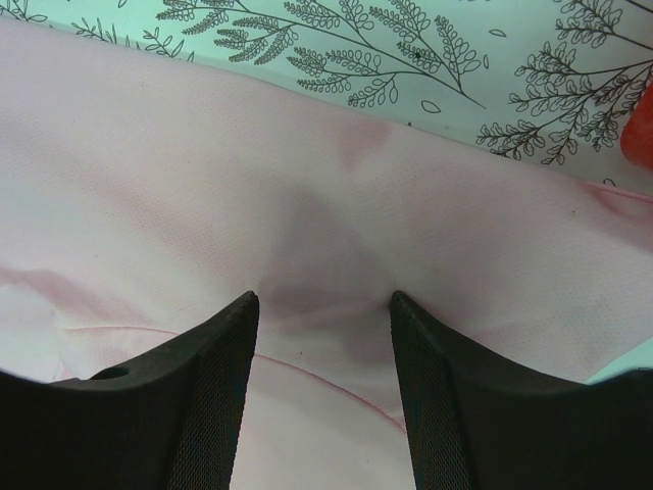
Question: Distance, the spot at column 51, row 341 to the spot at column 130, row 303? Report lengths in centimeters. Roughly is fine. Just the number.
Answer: 6

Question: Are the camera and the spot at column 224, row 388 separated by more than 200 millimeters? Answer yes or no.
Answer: no

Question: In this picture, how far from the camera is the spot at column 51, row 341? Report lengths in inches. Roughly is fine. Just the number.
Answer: 8

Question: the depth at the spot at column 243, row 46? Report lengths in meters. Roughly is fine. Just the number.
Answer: 0.13

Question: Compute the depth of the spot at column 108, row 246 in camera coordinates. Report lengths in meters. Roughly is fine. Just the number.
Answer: 0.17

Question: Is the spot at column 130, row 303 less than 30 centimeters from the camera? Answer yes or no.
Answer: yes

